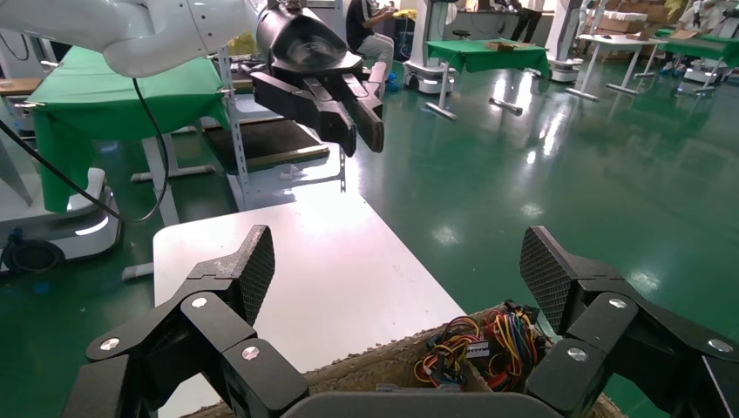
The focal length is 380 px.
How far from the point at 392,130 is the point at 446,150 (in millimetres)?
562

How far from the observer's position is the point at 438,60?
3745mm

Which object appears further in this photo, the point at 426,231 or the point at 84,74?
the point at 426,231

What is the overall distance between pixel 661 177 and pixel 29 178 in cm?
361.3

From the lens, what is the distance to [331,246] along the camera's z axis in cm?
94.1

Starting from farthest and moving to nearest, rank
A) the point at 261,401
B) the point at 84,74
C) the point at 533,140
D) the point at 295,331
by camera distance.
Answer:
the point at 533,140, the point at 84,74, the point at 295,331, the point at 261,401

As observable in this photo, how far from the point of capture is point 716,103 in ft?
12.685

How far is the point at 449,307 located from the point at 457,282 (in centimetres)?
93.1

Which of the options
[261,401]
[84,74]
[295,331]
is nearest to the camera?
[261,401]

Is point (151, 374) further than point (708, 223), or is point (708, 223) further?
point (708, 223)

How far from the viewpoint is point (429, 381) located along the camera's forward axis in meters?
0.412

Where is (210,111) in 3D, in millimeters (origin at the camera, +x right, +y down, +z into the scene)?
(-577, -366, 1352)

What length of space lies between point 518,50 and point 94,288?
332.6 cm

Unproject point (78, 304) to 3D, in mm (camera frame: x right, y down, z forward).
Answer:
(-1260, 391, 1618)

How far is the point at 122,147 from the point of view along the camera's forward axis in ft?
9.737

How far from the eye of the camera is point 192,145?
2.950 meters

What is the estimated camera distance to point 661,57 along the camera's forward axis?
187.05 inches

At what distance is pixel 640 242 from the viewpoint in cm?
190.9

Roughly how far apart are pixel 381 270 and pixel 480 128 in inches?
102.28

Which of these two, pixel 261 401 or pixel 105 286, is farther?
pixel 105 286

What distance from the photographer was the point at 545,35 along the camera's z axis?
4.546 metres

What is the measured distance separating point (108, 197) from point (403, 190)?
1.616 metres

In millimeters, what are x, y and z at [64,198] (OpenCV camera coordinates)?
(-1119, -56, 1367)
